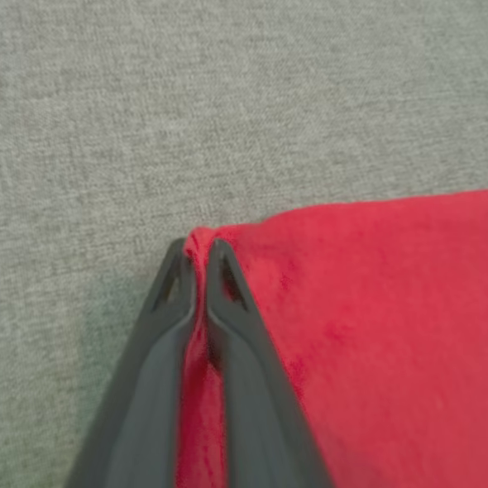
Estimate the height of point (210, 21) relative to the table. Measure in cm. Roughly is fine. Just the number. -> 0
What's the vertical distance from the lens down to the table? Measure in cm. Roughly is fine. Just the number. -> 10
